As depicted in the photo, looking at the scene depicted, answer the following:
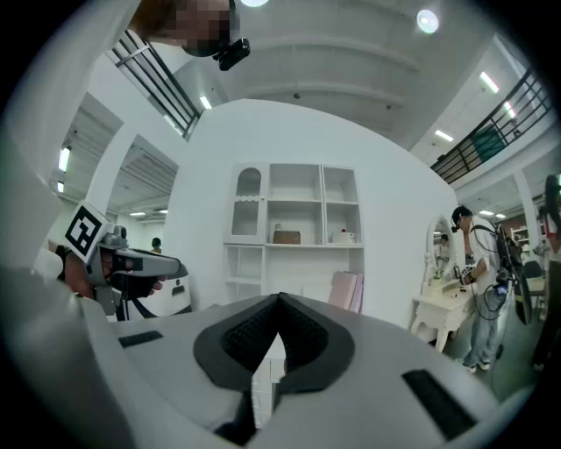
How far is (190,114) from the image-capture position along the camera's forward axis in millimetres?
1695

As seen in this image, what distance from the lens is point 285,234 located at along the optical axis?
3.021 ft

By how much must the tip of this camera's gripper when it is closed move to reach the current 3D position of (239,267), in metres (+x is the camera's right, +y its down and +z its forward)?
(-0.349, 0.307, 0.974)

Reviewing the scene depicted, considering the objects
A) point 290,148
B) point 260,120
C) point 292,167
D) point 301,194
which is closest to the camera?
point 292,167

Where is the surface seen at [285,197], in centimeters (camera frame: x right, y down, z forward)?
(3.7, -24.7, 117.3)

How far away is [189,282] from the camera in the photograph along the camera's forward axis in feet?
3.65

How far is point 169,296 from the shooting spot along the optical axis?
759mm

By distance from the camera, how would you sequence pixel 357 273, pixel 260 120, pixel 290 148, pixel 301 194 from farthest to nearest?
pixel 260 120 → pixel 290 148 → pixel 301 194 → pixel 357 273

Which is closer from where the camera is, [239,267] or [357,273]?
[357,273]

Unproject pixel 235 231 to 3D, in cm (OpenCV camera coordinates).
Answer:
(-31.5, 4.7, 88.0)

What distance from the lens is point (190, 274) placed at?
113.2cm

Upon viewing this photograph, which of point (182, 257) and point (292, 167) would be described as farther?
point (182, 257)

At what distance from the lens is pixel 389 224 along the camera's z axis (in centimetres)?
103.6

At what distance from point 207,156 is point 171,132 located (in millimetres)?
675

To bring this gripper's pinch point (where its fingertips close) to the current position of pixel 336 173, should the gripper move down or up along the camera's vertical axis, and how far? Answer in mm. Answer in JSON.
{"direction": "up", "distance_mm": 486}

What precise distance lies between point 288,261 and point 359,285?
1.845 ft

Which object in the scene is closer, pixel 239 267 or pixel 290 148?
pixel 239 267

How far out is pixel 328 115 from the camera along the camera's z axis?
4.763ft

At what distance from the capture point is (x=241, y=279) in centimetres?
86.9

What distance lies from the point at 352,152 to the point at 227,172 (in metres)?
1.41

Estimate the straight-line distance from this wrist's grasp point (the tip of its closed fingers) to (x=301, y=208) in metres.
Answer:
0.96

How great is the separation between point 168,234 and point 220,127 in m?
1.64

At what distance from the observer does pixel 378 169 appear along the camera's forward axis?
117.6 centimetres

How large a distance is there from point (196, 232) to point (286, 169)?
1068mm

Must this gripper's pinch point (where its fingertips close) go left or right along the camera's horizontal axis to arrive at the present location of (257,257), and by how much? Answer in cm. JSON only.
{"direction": "left", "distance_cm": 19.5}

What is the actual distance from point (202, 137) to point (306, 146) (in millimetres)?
1559

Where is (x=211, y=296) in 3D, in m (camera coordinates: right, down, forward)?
(-0.647, 0.668, 1.061)
